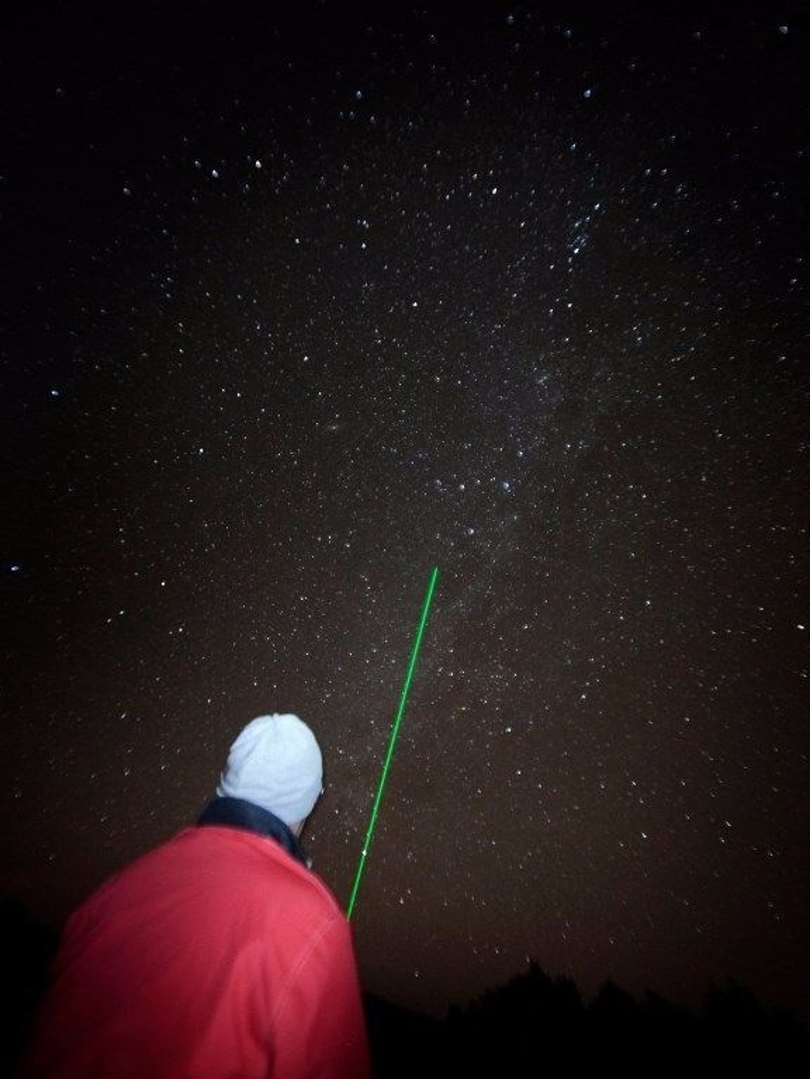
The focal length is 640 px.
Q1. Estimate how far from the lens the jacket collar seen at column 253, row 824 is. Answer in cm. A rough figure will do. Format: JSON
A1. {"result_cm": 123}

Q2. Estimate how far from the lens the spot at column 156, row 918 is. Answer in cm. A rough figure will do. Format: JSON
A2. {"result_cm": 102}

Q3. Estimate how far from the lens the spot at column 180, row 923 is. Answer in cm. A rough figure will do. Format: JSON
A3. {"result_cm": 100}

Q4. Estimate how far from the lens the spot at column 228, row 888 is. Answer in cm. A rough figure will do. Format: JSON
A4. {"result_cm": 104}

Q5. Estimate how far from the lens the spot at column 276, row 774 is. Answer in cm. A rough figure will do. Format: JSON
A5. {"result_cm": 146}

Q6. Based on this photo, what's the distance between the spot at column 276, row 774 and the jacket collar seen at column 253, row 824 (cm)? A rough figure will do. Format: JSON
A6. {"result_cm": 23}

